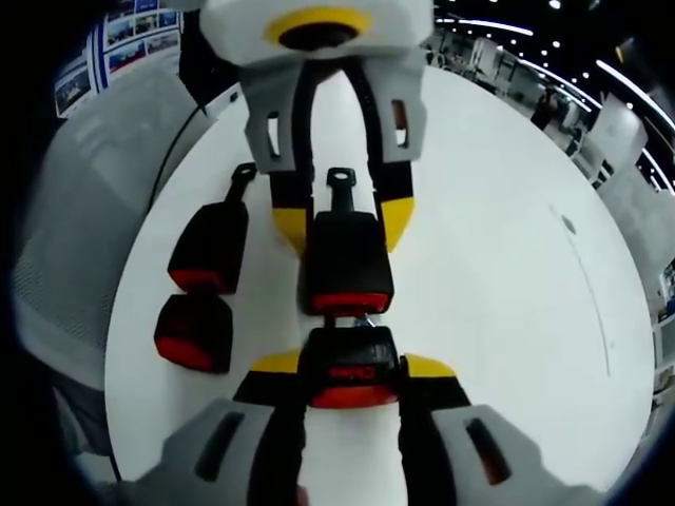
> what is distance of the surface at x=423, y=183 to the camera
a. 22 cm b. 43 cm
a.
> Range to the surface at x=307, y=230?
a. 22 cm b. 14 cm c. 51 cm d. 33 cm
b.
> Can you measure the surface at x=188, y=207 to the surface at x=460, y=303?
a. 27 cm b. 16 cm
a.
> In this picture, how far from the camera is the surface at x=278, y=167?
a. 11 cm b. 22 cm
a.
